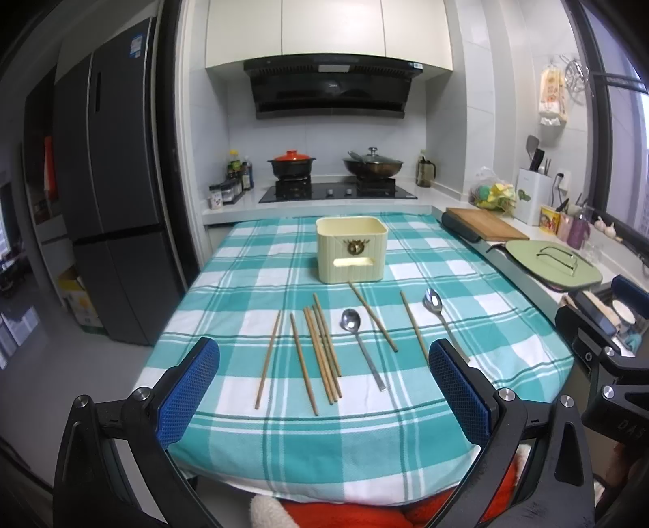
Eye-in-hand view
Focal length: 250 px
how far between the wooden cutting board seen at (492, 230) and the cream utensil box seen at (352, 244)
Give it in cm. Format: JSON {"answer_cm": 52.4}
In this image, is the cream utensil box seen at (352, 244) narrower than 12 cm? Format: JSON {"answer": false}
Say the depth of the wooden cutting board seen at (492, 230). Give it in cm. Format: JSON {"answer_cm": 68.7}
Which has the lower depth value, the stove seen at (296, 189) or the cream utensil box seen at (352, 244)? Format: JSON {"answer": "cream utensil box"}
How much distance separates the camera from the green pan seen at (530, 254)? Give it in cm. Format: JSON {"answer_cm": 53.2}
